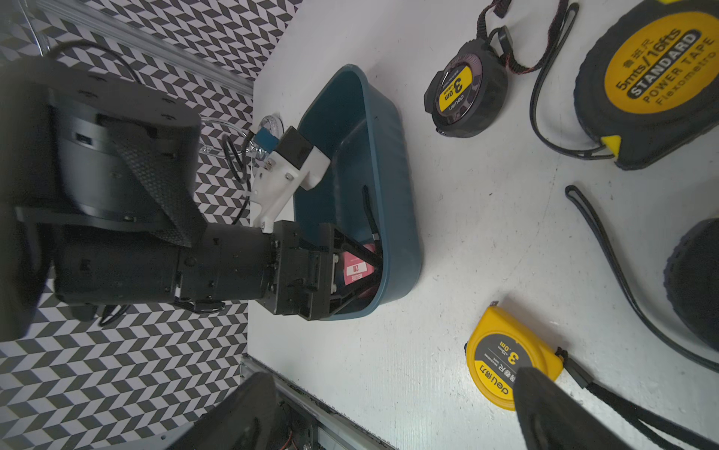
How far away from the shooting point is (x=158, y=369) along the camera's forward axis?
550mm

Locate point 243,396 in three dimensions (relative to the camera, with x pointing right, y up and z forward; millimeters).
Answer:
(-37, -43, 71)

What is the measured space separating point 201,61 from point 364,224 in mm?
670

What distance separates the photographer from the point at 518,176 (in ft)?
0.633

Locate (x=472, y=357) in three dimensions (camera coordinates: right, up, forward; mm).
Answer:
(73, -85, 184)

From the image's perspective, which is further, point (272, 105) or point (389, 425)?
point (272, 105)

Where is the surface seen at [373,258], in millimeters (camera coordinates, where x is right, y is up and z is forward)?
(2, -23, 237)

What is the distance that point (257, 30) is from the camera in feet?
1.892

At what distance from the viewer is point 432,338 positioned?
240 mm

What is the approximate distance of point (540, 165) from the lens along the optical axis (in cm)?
18.2

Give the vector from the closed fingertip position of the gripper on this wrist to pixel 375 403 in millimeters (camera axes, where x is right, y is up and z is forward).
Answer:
(3, -132, 193)

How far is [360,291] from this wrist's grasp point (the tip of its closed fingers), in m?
0.129

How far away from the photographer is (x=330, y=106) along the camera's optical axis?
30.8 cm

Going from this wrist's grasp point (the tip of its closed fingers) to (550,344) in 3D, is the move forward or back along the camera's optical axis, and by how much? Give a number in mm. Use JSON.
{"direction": "forward", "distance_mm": 75}

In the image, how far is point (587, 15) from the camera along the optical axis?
0.556 feet

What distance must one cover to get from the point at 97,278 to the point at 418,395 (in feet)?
0.850

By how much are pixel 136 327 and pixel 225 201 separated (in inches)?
12.55

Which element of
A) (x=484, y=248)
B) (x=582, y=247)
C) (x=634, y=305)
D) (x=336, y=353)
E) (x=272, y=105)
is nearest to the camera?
(x=634, y=305)

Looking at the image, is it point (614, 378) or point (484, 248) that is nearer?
point (614, 378)

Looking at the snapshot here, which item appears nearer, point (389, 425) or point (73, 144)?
point (73, 144)

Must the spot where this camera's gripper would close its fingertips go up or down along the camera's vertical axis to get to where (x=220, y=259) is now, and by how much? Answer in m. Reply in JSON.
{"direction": "up", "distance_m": 0.033}

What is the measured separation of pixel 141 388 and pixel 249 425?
2.281 ft

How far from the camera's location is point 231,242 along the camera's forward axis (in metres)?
0.182

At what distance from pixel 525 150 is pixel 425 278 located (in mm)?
132

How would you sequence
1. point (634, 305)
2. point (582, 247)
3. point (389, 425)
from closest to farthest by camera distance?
1. point (634, 305)
2. point (582, 247)
3. point (389, 425)

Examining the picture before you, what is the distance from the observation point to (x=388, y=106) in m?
0.266

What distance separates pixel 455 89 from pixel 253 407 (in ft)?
0.716
